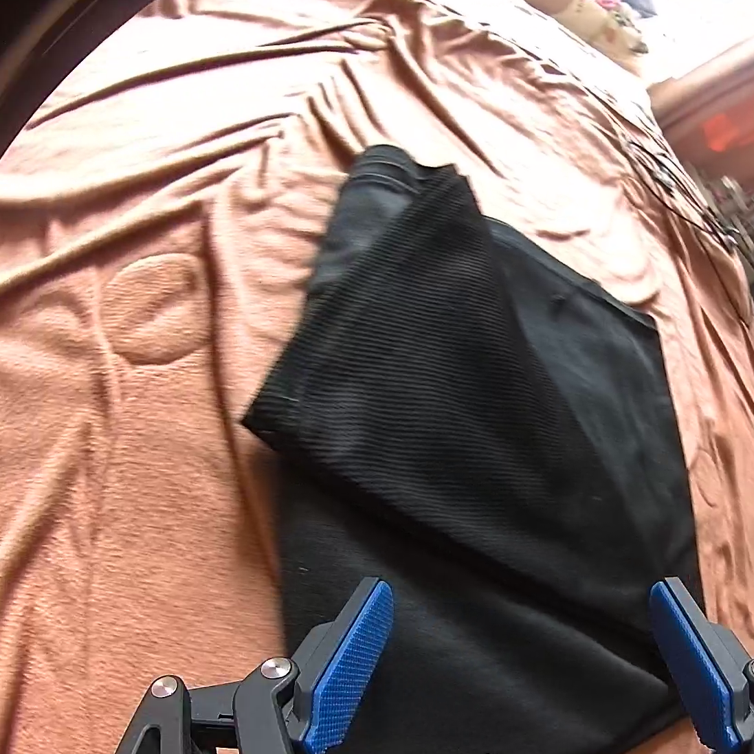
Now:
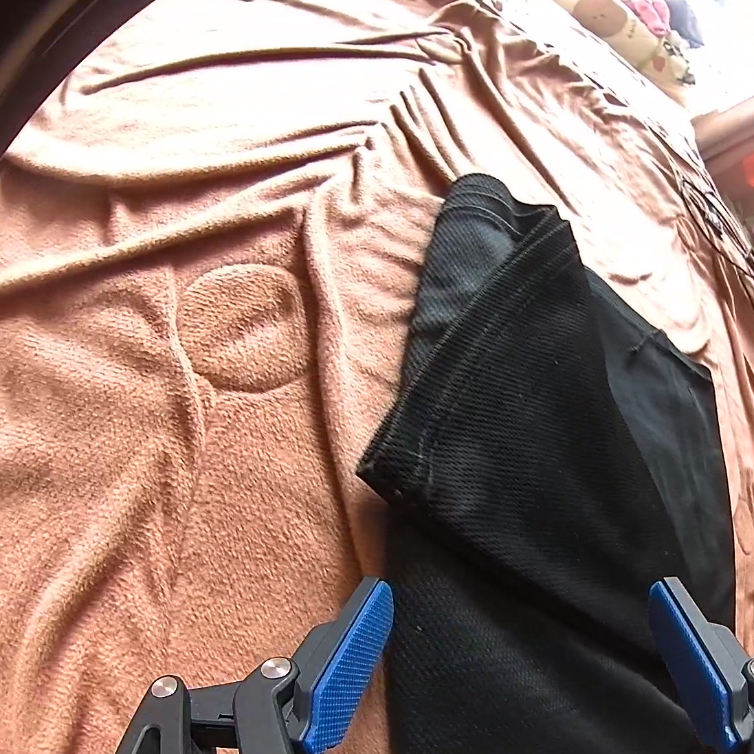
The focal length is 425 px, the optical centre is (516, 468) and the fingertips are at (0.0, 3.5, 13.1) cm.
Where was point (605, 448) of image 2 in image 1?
[515, 393]
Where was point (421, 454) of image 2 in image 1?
[297, 399]
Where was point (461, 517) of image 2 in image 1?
[340, 457]
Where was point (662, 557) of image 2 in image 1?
[594, 504]
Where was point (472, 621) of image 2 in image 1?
[360, 563]
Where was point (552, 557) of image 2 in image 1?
[454, 502]
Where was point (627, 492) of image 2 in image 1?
[546, 438]
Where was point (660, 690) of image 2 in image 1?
[604, 647]
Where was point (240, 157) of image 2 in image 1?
[157, 163]
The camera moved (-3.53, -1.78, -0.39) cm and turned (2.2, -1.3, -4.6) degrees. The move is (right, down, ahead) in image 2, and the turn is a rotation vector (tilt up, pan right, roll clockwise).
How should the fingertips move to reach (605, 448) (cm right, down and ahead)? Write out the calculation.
Same point in image 1: (515, 393)
Lens distortion: small
With the camera's turn undone = (515, 393) rotated by (-2.2, 1.3, 4.6) degrees = (530, 410)
Shift in x = 530 - 605 = -75 px
Pixels from centre = 530 - 516 = 14 px
Depth = (focal length × move right - pixels from centre × move ahead) / shift = (425 × (-3.53) - 14 × (-0.39)) / (-75) = (-1500.25 - (-5.46)) / (-75) = -1494.79 / (-75) = 19.9 cm
Right of the camera = (x - centre x) × depth / focal length = (605 - 516) × 19.9 / 425 = 4.2 cm
Down from the camera = (y - centre y) × depth / focal length = (448 - 468) × 19.9 / 425 = -0.9 cm
Offset = (right, down, depth) - fingertips = (4.2, -0.9, 19.9) - (0.0, 3.5, 13.1) = (4.2, -4.4, 6.8) cm
Is that point where the fingertips would close? no
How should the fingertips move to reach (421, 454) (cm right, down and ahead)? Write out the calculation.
Same point in image 1: (297, 399)
Lens distortion: too large to triangulate
Estimated depth ≈ 12.9 cm
Right of the camera = (x - centre x) × depth / focal length = (421 - 516) × 12.9 / 425 = -2.9 cm
Down from the camera = (y - centre y) × depth / focal length = (454 - 468) × 12.9 / 425 = -0.4 cm
Offset = (right, down, depth) - fingertips = (-2.9, -0.4, 12.9) - (0.0, 3.5, 13.1) = (-2.9, -3.9, -0.2) cm
Is that point where the fingertips would close? no
